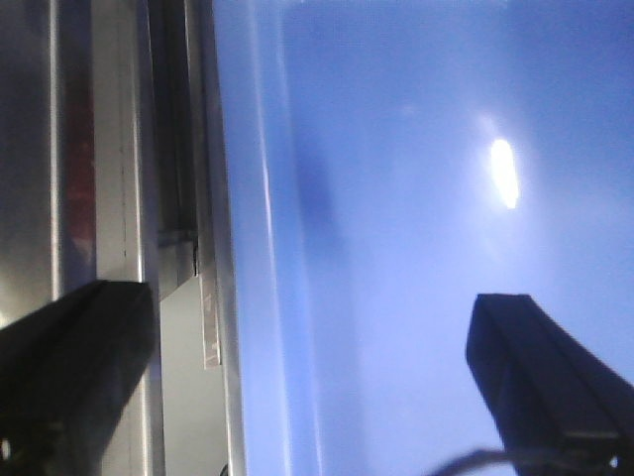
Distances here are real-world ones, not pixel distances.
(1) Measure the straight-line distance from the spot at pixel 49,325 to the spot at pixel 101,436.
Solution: 22 millimeters
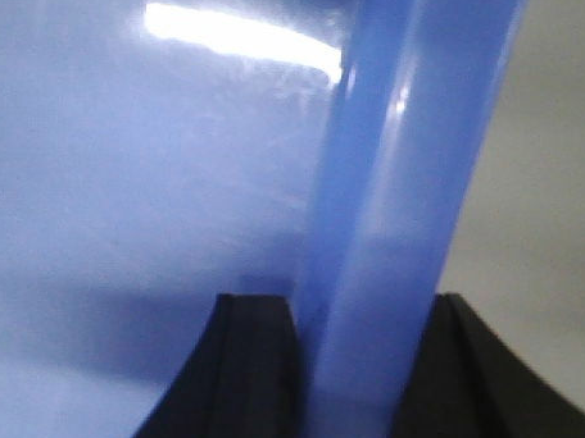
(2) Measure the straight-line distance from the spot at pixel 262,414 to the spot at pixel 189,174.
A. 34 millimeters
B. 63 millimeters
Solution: B
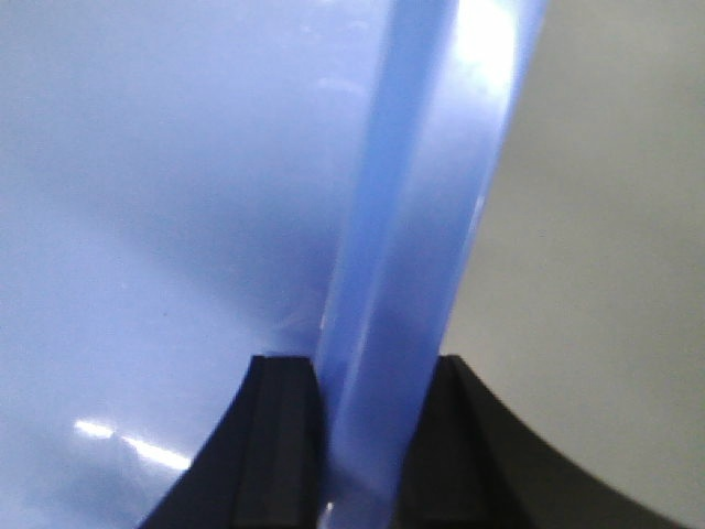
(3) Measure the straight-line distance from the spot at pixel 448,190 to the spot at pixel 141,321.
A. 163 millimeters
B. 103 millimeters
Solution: B
